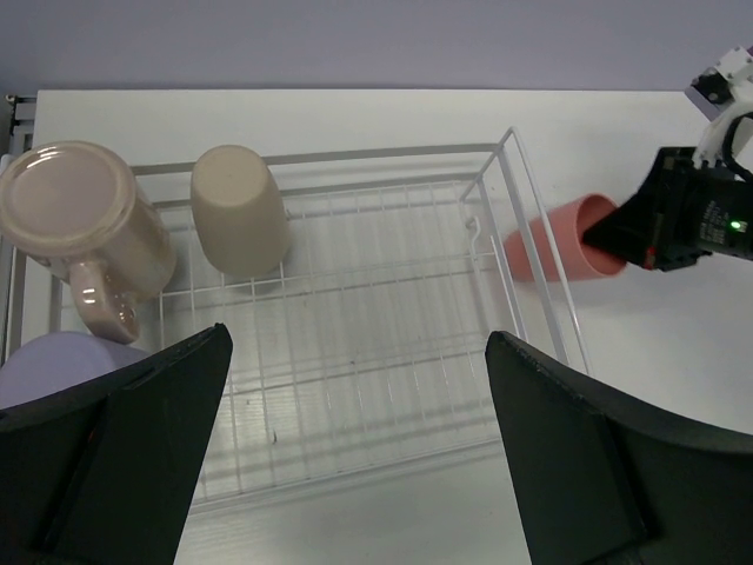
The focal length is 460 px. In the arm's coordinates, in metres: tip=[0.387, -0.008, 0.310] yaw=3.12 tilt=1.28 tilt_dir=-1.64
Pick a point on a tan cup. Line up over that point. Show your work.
Tan cup: at (77, 211)
Going straight down, the gripper lands at: (316, 426)
Error right in the image: about -0.163 m
Error up in the image: about 0.108 m
Image right, in the arm's axes = (cos(yaw), sin(yaw)) = (cos(3.12), sin(3.12)) = (-1.000, 0.022)
Image up, in the arm's axes = (-sin(yaw), cos(yaw)) = (-0.022, -1.000)
Move = error right * image right + error up * image up = -0.163 * (-1.000, 0.022) + 0.108 * (-0.022, -1.000) = (0.161, -0.112) m
Goal = tip + move = (0.387, -0.008) + (0.161, -0.112) = (0.548, -0.120) m
Length of the move = sqrt(0.161^2 + (-0.112)^2) = 0.196 m
Already lined up (within 0.02 m)? 0.196 >= 0.02, so no
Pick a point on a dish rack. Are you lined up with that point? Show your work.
Dish rack: at (357, 379)
Going straight down, the gripper lands at: (316, 426)
Error right in the image: about 0.036 m
Error up in the image: about 0.045 m
Image right, in the arm's axes = (cos(yaw), sin(yaw)) = (cos(3.12), sin(3.12)) = (-1.000, 0.022)
Image up, in the arm's axes = (-sin(yaw), cos(yaw)) = (-0.022, -1.000)
Move = error right * image right + error up * image up = 0.036 * (-1.000, 0.022) + 0.045 * (-0.022, -1.000) = (-0.037, -0.044) m
Goal = tip + move = (0.387, -0.008) + (-0.037, -0.044) = (0.350, -0.052) m
Length of the move = sqrt((-0.037)^2 + (-0.044)^2) = 0.057 m
Lined up (within 0.02 m)? 0.057 >= 0.02, so no
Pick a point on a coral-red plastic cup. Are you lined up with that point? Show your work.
Coral-red plastic cup: at (584, 261)
Going straight down, the gripper lands at: (316, 426)
Error right in the image: about 0.218 m
Error up in the image: about 0.134 m
Image right, in the arm's axes = (cos(yaw), sin(yaw)) = (cos(3.12), sin(3.12)) = (-1.000, 0.022)
Image up, in the arm's axes = (-sin(yaw), cos(yaw)) = (-0.022, -1.000)
Move = error right * image right + error up * image up = 0.218 * (-1.000, 0.022) + 0.134 * (-0.022, -1.000) = (-0.221, -0.129) m
Goal = tip + move = (0.387, -0.008) + (-0.221, -0.129) = (0.166, -0.137) m
Length of the move = sqrt((-0.221)^2 + (-0.129)^2) = 0.256 m
Lined up (within 0.02 m)? 0.256 >= 0.02, so no
